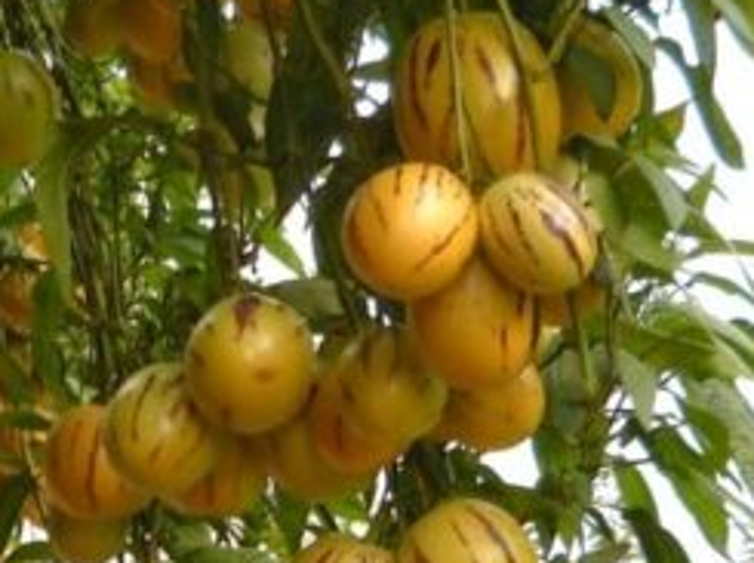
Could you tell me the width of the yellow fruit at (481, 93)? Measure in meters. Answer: roughly 0.074 meters
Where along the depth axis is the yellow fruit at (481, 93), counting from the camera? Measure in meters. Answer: About 1.172 meters from the camera.
